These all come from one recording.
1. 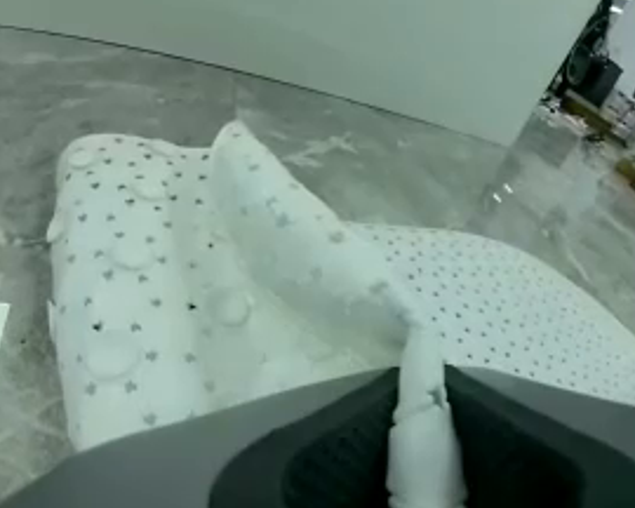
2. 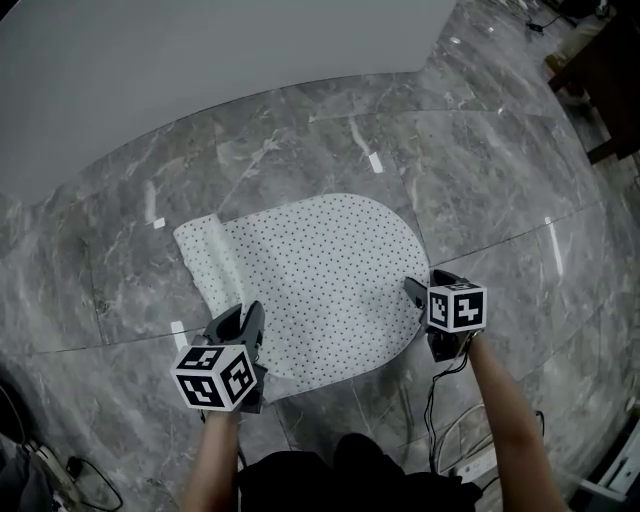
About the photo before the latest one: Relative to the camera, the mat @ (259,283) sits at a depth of 166 mm.
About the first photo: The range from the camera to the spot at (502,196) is 460 mm.
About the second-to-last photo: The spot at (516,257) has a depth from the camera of 332 mm.
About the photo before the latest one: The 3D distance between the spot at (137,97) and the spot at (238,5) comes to 195 mm.
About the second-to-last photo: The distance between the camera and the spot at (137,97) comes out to 338 mm.
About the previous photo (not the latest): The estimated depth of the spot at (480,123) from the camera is 634 mm.
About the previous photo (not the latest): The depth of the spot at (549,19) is 483 mm.
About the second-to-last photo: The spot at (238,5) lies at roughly 412 mm from the camera.
